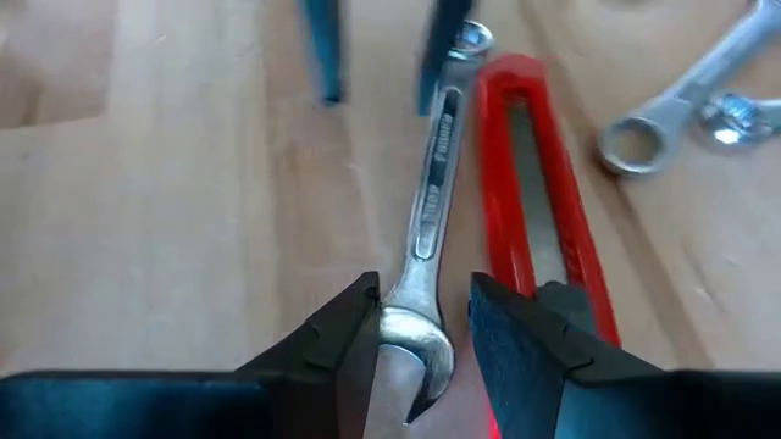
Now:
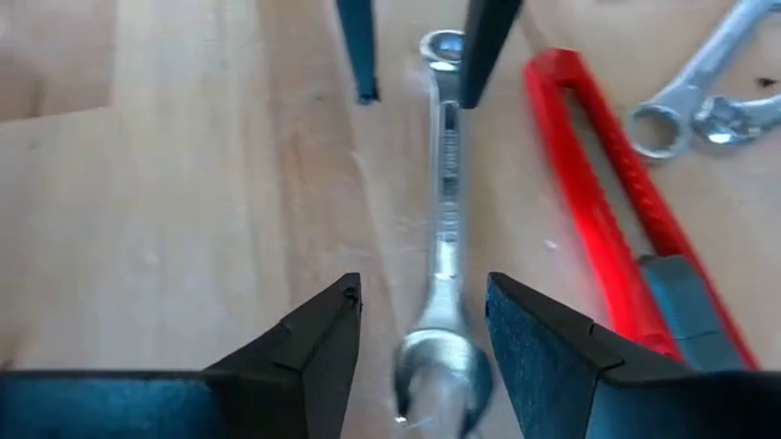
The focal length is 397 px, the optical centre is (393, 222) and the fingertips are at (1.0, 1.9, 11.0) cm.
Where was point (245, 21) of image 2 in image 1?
[245, 27]
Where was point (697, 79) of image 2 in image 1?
[689, 93]
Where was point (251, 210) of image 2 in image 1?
[244, 218]
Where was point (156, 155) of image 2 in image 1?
[149, 163]
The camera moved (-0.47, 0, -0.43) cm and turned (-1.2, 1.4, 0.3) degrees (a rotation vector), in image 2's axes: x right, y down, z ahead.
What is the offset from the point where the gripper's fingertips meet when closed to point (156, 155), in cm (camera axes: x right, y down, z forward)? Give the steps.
Match in image 1: (149, 163)
Lens distortion: small
Without the rotation = (149, 163) rotated by (1.2, -1.4, -0.3) degrees = (134, 155)
Shift in x = 134 - 156 = -22 px
Pixels from centre = 134 - 393 = -259 px
Depth = (focal length * move right - pixels from centre * move ahead) / shift = (397 * (-0.47) - (-259) * (-0.43)) / (-22) = (-186.59 - 111.37) / (-22) = -297.96 / (-22) = 13.5 cm
Right of the camera = (x - centre x) * depth / focal length = (156 - 393) * 13.5 / 397 = -8.1 cm
Down from the camera = (y - centre y) * depth / focal length = (155 - 222) * 13.5 / 397 = -2.3 cm
From the fingertips = (right, down, depth) - fingertips = (-8.1, -2.3, 13.5) - (1.0, 1.9, 11.0) = (-9.1, -4.2, 2.5) cm
Is that point where the fingertips would close? no
